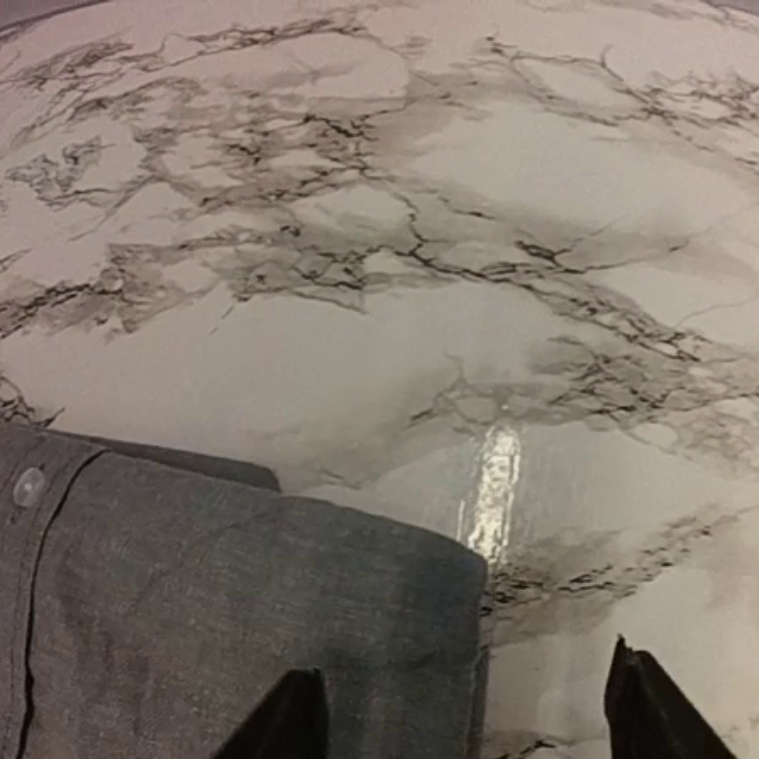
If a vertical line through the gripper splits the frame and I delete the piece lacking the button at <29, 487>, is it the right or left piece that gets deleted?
right
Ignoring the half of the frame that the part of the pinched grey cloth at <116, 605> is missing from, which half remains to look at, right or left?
left
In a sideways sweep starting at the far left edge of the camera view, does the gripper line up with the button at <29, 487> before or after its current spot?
before
